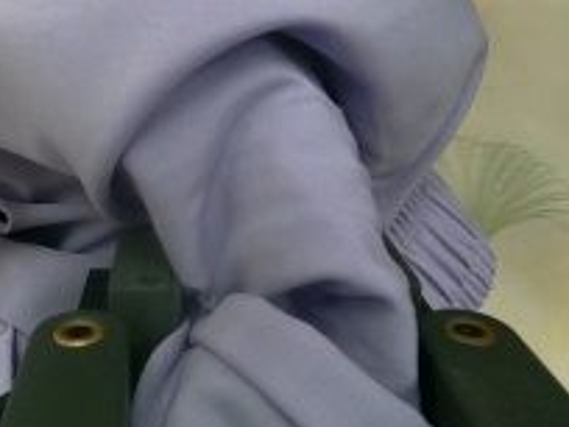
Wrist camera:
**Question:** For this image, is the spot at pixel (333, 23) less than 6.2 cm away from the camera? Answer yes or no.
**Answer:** no

